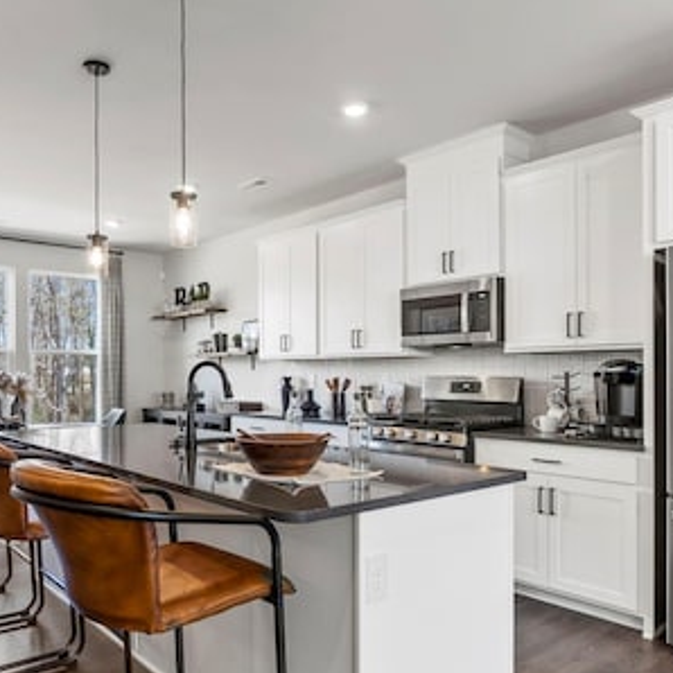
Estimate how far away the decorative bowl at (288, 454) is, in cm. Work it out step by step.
Endpoints: (236, 441), (329, 441)
True size ≈ 27.7 cm
Apparent size = 329 - 236 = 93 px
Focal length ≈ 670 px
Depth = focal length · true size / apparent size = 670 · 27.7 / 93 = 199.6 cm
